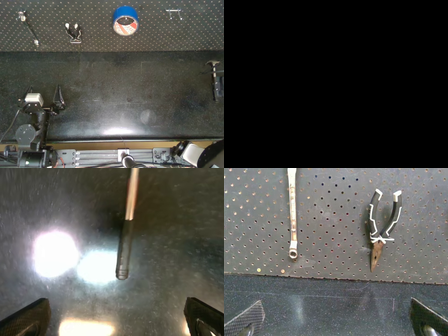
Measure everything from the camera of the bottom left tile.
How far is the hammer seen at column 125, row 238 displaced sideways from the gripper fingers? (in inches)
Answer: right 0.3 inches
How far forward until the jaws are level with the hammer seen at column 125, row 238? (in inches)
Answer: 4.8 inches
